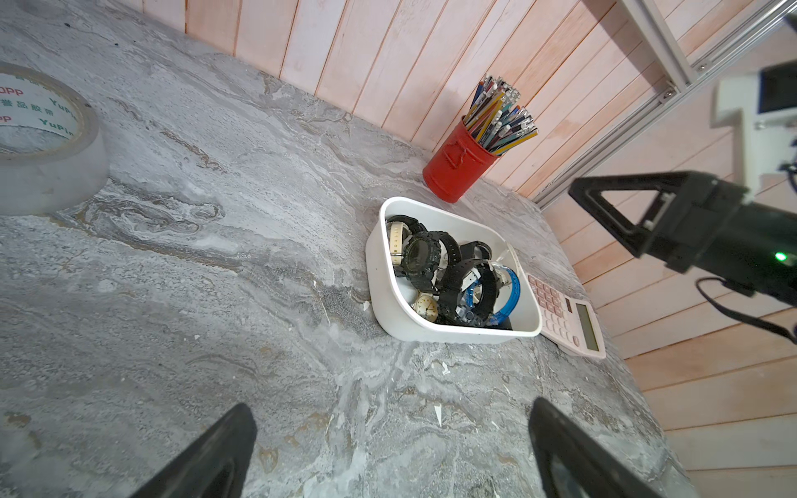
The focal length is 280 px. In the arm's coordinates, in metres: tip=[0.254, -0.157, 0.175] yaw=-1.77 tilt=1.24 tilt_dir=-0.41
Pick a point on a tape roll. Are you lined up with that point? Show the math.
Tape roll: at (67, 179)
Where the gripper would land if it went straight down: (277, 464)
Error right in the picture ≈ -0.193 m
Error up in the picture ≈ 0.149 m
Picture right, in the arm's axes = (cos(yaw), sin(yaw)) = (cos(-1.77), sin(-1.77)) = (-0.198, -0.980)
Picture up, in the arm's axes = (-sin(yaw), cos(yaw)) = (0.980, -0.198)
Move = error right · picture right + error up · picture up = -0.193 · (-0.198, -0.980) + 0.149 · (0.980, -0.198) = (0.184, 0.160) m
Goal = tip + move = (0.254, -0.157) + (0.184, 0.160) = (0.438, 0.003) m
Distance to move = √(0.184² + 0.160²) = 0.244 m
Lined up (within 0.02 m)? 0.244 ≥ 0.02, so no
